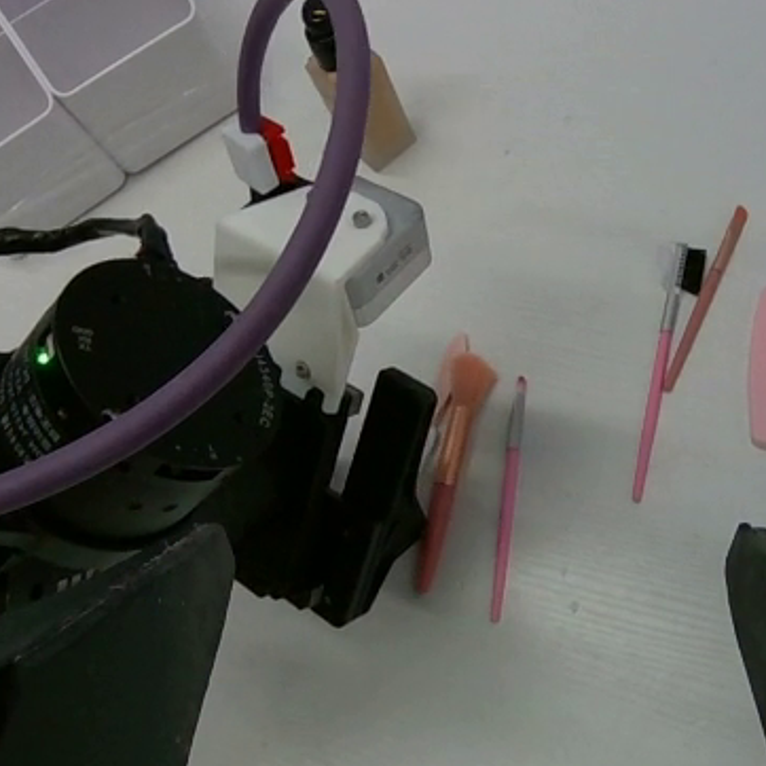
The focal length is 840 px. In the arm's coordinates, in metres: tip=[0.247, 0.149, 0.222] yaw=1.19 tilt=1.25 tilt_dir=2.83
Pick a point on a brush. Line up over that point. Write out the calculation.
Brush: pixel (456, 432)
Spot straight below the gripper: (598, 672)
Error right in the picture ≈ -0.061 m
Error up in the picture ≈ 0.112 m
Picture right, in the arm's axes = (cos(yaw), sin(yaw)) = (cos(1.19), sin(1.19)) = (0.372, 0.928)
Picture up, in the arm's axes = (-sin(yaw), cos(yaw)) = (-0.928, 0.372)
Move = error right · picture right + error up · picture up = -0.061 · (0.372, 0.928) + 0.112 · (-0.928, 0.372) = (-0.127, -0.015) m
New position = tip + move = (0.247, 0.149) + (-0.127, -0.015) = (0.120, 0.134) m
Length of the move = √((-0.127)² + (-0.015)²) = 0.128 m
Lined up before moving (within 0.02 m)? 0.128 ≥ 0.02, so no
